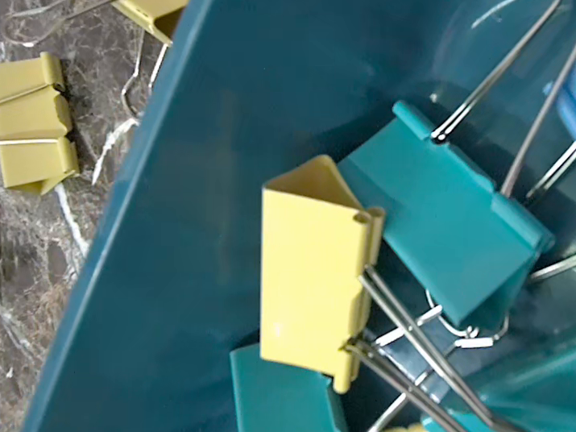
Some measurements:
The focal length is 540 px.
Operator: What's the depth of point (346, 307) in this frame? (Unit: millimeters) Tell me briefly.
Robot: Looks like 123mm.
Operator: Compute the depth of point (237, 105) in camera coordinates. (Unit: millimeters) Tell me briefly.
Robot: Roughly 114mm.
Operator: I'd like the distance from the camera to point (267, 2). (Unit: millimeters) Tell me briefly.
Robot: Approximately 103mm.
